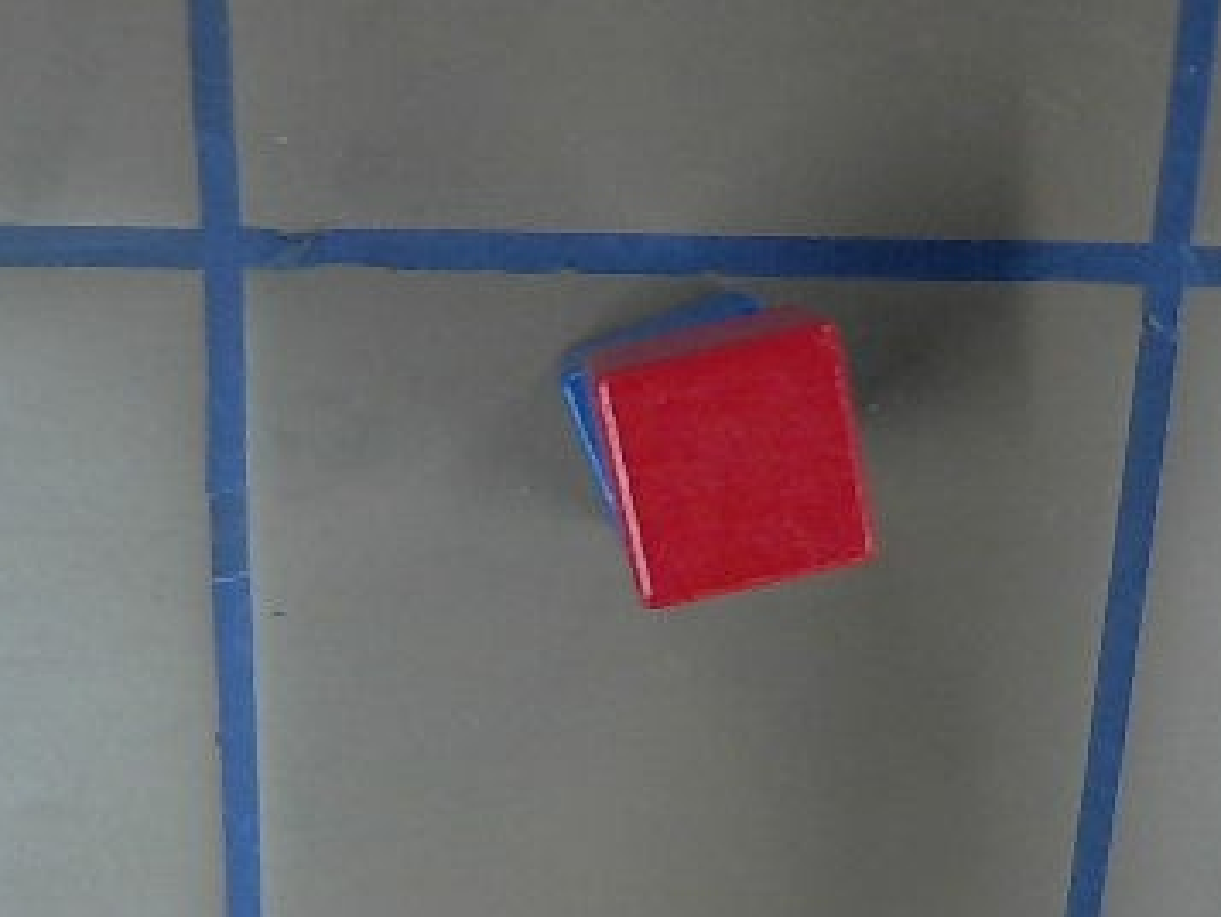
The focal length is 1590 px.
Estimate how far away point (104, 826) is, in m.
0.44
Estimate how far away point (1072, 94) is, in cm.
38.6
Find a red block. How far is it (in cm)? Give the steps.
Position in the image: (723, 419)
Edge pixels: (614, 482), (854, 426)
Size in the image = sqrt((854 - 614)^2 + (482 - 426)^2) = 246 px
True size ≈ 4.9 cm
Depth = focal length * true size / size in the image = 1590 * 4.9 / 246 = 31.7 cm
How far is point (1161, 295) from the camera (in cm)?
40.1
